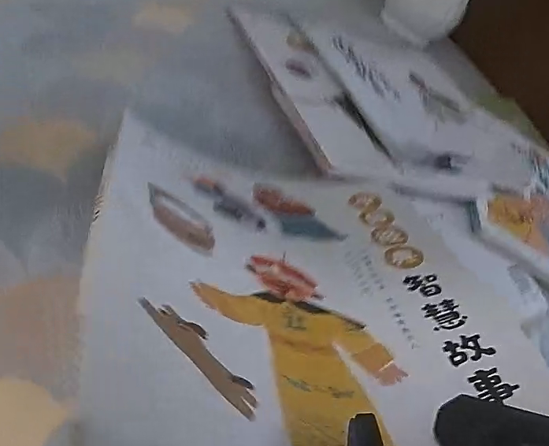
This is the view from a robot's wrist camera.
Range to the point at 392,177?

Maybe 0.313 meters.

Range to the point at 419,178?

Maybe 0.324 meters.

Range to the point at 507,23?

Maybe 0.571 meters.

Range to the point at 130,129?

Maybe 0.252 meters.

